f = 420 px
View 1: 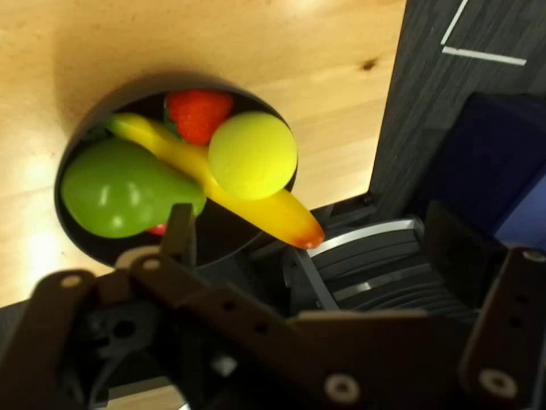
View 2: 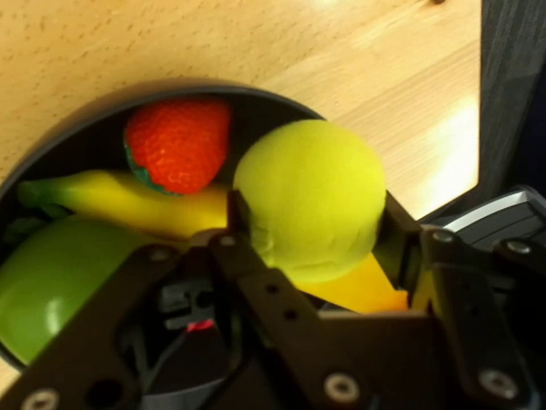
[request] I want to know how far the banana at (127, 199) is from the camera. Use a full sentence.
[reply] The z-distance from the camera to the banana at (127, 199) is 184 millimetres.
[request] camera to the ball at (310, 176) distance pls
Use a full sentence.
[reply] The camera sees the ball at (310, 176) at a depth of 148 millimetres.
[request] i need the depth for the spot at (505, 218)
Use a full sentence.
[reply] In this image, the depth of the spot at (505, 218) is roughly 1262 millimetres.
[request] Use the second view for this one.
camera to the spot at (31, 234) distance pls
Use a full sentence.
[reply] The spot at (31, 234) has a depth from the camera of 171 millimetres.
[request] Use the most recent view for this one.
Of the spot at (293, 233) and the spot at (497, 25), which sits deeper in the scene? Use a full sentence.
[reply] Of the spot at (293, 233) and the spot at (497, 25), the one with the larger depth is the spot at (497, 25).
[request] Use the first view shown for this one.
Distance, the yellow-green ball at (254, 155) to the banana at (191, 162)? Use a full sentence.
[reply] The banana at (191, 162) lies at a distance from the yellow-green ball at (254, 155) of about 52 millimetres.
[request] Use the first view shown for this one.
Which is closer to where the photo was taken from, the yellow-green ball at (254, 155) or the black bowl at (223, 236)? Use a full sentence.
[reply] From the camera's viewpoint, the closer of the yellow-green ball at (254, 155) and the black bowl at (223, 236) is the yellow-green ball.
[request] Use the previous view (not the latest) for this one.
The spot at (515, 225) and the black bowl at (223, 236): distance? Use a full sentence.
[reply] distance from the spot at (515, 225) to the black bowl at (223, 236) is roughly 1907 millimetres
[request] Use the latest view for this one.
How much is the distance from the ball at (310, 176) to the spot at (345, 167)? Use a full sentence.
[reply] The actual distance between the ball at (310, 176) and the spot at (345, 167) is close to 13 millimetres.
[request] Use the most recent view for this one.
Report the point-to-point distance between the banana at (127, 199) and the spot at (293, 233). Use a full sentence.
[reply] The actual distance between the banana at (127, 199) and the spot at (293, 233) is close to 83 millimetres.
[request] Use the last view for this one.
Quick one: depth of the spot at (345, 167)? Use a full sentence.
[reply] From where the picture was taken, the spot at (345, 167) is about 150 millimetres away.
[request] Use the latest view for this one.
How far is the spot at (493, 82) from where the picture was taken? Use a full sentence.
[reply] In camera coordinates, the spot at (493, 82) has a depth of 1647 millimetres.
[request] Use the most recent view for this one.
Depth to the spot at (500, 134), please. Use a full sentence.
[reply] Seen from the camera, the spot at (500, 134) lies at a depth of 1840 millimetres.
